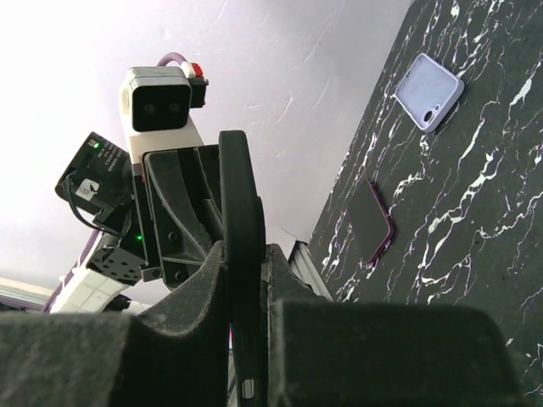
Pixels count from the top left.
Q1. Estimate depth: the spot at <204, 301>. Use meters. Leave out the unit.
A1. 0.084

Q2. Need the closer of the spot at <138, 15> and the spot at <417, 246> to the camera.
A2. spot at <417, 246>

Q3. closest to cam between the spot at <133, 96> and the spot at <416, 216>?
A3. spot at <133, 96>

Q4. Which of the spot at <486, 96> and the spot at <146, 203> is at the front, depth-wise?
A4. spot at <146, 203>

